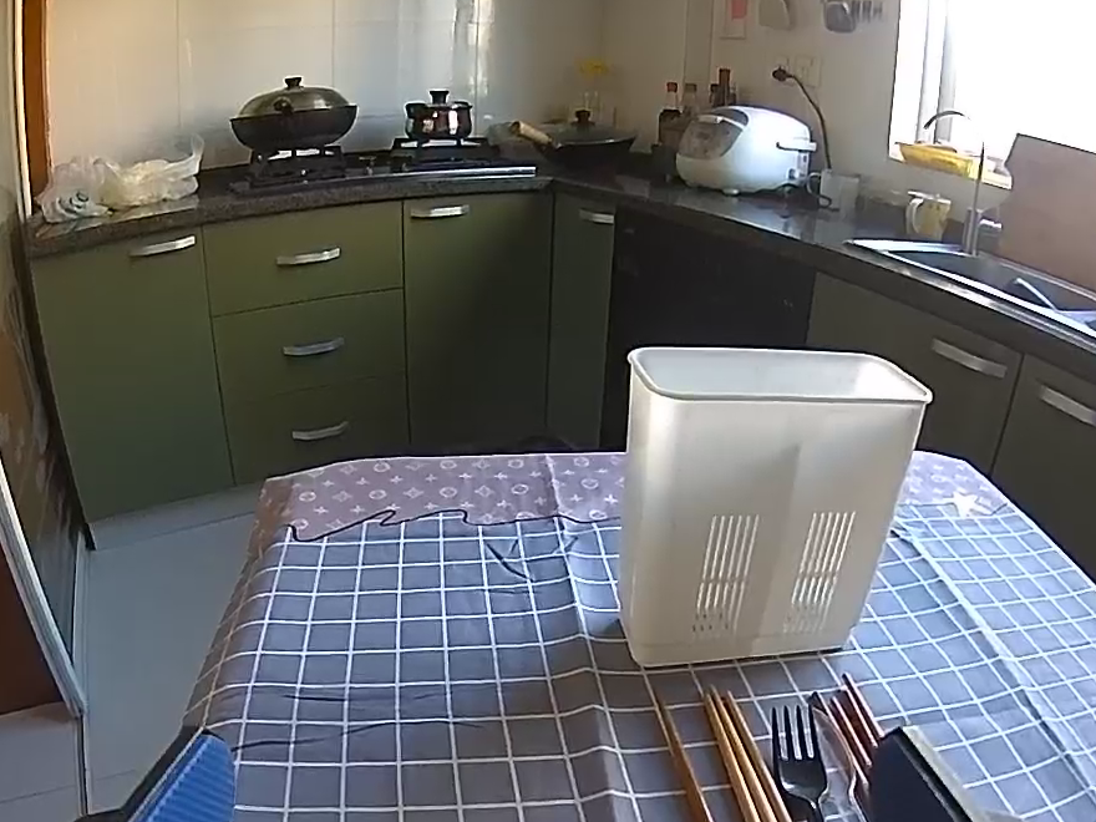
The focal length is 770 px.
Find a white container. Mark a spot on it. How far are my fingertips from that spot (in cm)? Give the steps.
Where the fingertips would meet: at (546, 723), depth ≈ 13.1 cm
White container: at (765, 468), depth ≈ 34.9 cm
Forward = object depth - fingertip depth = 34.9 - 13.1 = 21.8 cm
Right of the fingertips ≈ 10.2 cm
Down from the fingertips ≈ -6.0 cm
Distance = √(forward² + right² + down²) = √(21.8² + 10.2² + (-6.0)²) = 24.8 cm
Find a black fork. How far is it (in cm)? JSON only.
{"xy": [800, 766], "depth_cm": 35.4}
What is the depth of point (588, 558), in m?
0.512
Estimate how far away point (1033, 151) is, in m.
1.211
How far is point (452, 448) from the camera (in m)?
2.091
